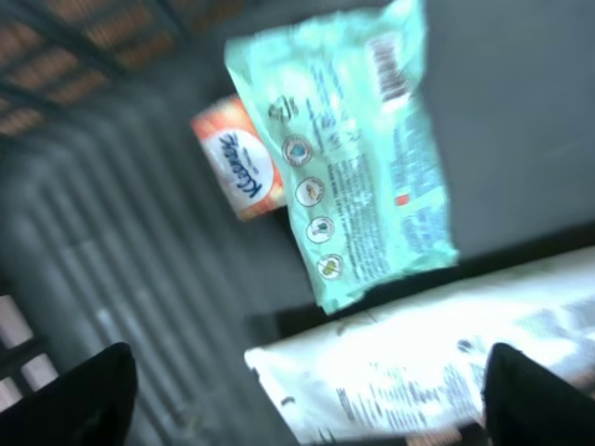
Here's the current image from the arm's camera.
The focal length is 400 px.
Distance of pixel <193, 317> from the lens? Roughly is fine. Don't use digits. two hundred twenty-seven millimetres
Tell me how far into the scene pixel <246, 191> sits, measured from the camera. Roughly is fine. Don't use digits. one hundred eighty-five millimetres
Please tell me the depth of pixel <304, 351> as seen from the camera. Roughly is fine. Don't use digits. two hundred one millimetres
Find the depth of pixel <270, 274>. Roughly is fine. Don't use digits. two hundred twenty-three millimetres
distance camera pixel <192, 72>
Roughly is fine. Don't use digits. two hundred seven millimetres
Roughly how far is pixel <192, 72> from pixel <270, 274> in the actual scene? Roughly is fine. Don't use digits. one hundred fourteen millimetres
